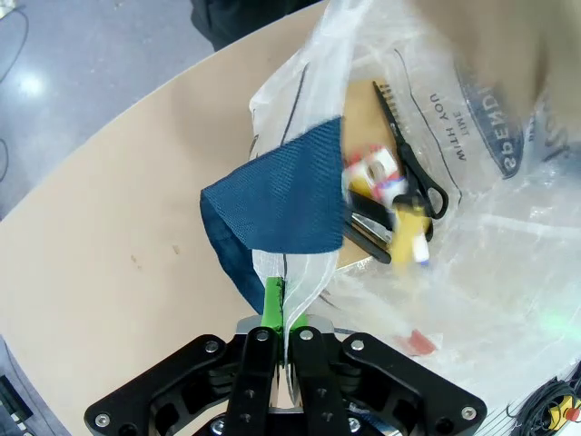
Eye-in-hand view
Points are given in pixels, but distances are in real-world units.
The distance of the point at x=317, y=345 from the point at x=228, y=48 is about 0.399 meters.
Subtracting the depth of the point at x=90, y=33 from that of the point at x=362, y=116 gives -0.845 meters.
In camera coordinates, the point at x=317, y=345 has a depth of 0.106 meters.
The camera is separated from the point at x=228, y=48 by 0.386 meters.
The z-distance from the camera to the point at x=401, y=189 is 0.367 meters.
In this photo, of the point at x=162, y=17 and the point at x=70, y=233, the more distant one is the point at x=162, y=17.
